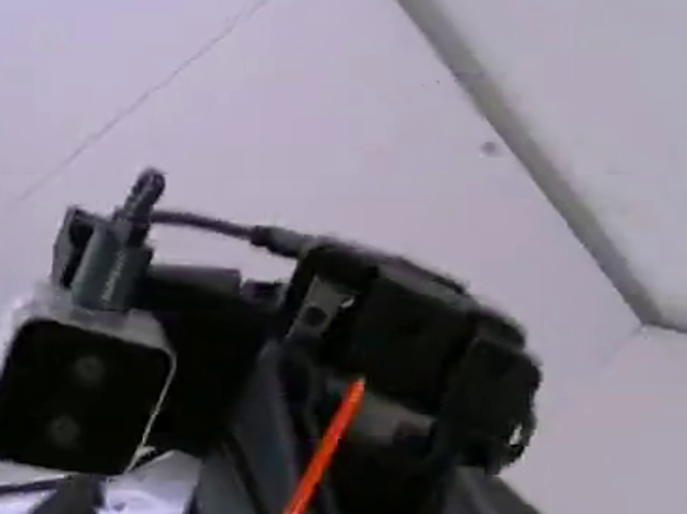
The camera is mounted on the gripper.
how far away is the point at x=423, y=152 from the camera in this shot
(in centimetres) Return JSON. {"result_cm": 88.9}
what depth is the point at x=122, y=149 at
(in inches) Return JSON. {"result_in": 31.9}
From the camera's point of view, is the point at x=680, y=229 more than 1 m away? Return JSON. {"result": false}
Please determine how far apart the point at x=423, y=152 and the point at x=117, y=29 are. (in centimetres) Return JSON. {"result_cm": 38.1}
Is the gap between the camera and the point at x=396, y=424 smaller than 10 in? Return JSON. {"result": true}
